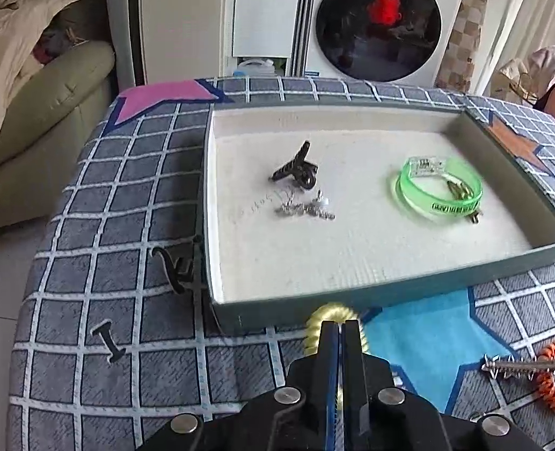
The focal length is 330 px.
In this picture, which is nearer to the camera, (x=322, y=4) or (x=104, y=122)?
(x=104, y=122)

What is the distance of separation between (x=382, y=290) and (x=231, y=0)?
4.041 feet

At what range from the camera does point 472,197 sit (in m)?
0.256

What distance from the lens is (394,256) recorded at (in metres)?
0.224

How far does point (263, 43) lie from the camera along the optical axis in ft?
3.904

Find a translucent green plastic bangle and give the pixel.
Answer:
(439, 188)

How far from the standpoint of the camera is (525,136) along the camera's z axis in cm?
38.5

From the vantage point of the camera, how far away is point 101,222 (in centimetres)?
25.2

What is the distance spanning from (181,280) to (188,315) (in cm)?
2.6

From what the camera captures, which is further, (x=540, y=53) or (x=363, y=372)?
(x=540, y=53)

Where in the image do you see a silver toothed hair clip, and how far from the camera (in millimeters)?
(523, 365), 154 millimeters

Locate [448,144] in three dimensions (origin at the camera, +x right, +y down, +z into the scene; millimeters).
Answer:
(193, -97, 338)

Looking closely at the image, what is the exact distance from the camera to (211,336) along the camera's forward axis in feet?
0.610

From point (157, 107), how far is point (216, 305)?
310mm

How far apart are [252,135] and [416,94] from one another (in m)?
0.267

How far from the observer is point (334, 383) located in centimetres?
8.2

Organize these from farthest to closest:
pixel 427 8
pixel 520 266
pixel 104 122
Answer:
pixel 427 8, pixel 104 122, pixel 520 266

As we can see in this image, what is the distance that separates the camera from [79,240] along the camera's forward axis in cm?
23.6

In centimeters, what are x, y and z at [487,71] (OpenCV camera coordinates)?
(97.9, -78.6, 125.3)
